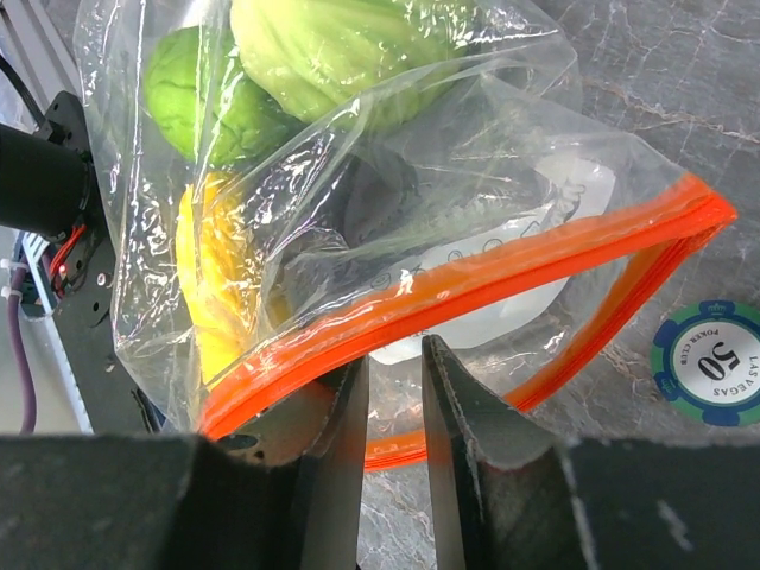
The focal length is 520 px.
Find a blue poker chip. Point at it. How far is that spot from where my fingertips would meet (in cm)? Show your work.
Where the fingertips would meet: at (394, 344), depth ≈ 15.0 cm
Blue poker chip: at (722, 350), depth ≈ 16.3 cm
Ahead = object depth − fingertip depth = 16.3 − 15.0 = 1.3 cm
Right of the fingertips ≈ 10.5 cm
Down from the fingertips ≈ 0.4 cm
Distance = √(ahead² + right² + down²) = √(1.3² + 10.5² + 0.4²) = 10.6 cm
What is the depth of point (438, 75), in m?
0.187
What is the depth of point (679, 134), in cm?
18.2
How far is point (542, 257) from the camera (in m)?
0.107
